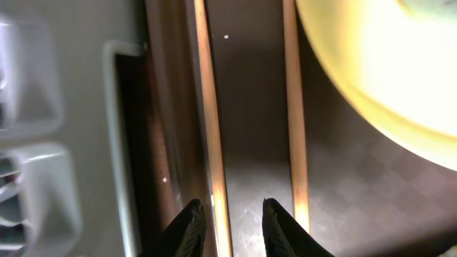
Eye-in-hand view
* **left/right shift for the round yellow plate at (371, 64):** right 6.2 centimetres
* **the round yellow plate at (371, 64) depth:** 9.9 centimetres
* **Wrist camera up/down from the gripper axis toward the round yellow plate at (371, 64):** up
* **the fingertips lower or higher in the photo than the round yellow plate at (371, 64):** lower
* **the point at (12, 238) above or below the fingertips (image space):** below
